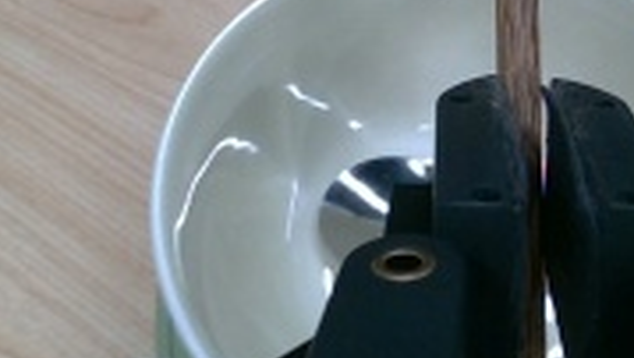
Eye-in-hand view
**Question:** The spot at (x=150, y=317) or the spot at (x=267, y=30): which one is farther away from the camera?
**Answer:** The spot at (x=150, y=317)

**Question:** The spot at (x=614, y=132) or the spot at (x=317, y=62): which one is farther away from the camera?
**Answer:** The spot at (x=317, y=62)

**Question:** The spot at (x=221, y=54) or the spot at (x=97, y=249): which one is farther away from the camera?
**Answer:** The spot at (x=97, y=249)

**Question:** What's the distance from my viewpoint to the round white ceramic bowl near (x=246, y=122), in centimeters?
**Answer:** About 18.0cm

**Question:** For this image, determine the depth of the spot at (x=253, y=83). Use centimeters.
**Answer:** About 17.8cm

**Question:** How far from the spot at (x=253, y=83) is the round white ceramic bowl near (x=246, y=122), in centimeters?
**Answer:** About 0.9cm

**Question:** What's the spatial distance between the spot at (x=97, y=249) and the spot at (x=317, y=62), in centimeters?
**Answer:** About 8.4cm

